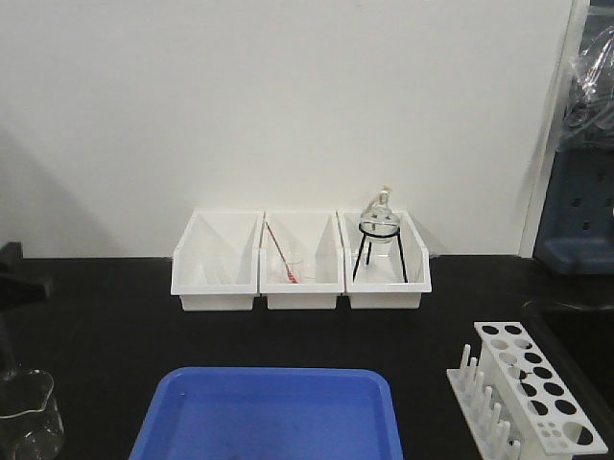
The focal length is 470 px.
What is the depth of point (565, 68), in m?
0.90
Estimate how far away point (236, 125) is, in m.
0.96
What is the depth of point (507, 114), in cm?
96.5
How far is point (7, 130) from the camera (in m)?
0.95
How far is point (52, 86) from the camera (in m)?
0.92
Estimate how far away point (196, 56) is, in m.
0.91
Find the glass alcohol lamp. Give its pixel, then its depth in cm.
(379, 223), 93.6 cm
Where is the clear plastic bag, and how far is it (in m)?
(587, 126), 0.874 m
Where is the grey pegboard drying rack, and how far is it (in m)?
(576, 235), 1.038 m
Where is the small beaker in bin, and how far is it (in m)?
(283, 276), 0.983 m
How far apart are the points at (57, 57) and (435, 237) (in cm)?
85.7
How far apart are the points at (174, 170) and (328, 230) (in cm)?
35.4
